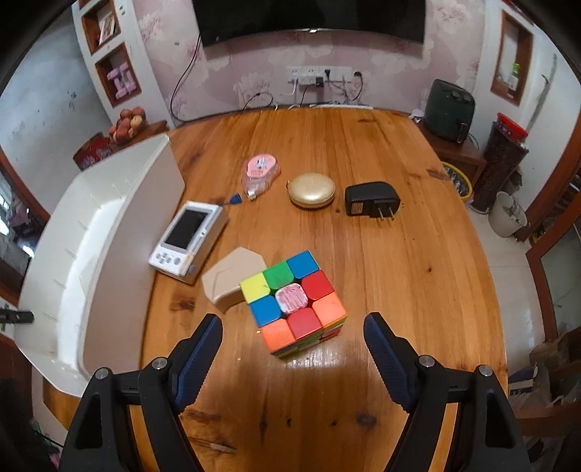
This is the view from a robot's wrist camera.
<question>I'm about to grab the cube @ 293,302. How wide is it? Measure in cm.</question>
<answer>1.9 cm</answer>
<question>How far is the gold compact @ 312,190 from where the picture was taken? Measure in cm.</question>
<answer>24.8 cm</answer>
<question>Which lies at the greater depth: the cube @ 293,302 or the beige case @ 232,280?</question>
<answer>the beige case</answer>
<question>How far into the scene is the table @ 399,272, counting from the camera? Measure in cm.</question>
<answer>20.6 cm</answer>
<question>Say which is more distant from the camera: the white handheld @ 189,241 or the pink tape dispenser @ 260,172.</question>
<answer>the pink tape dispenser</answer>
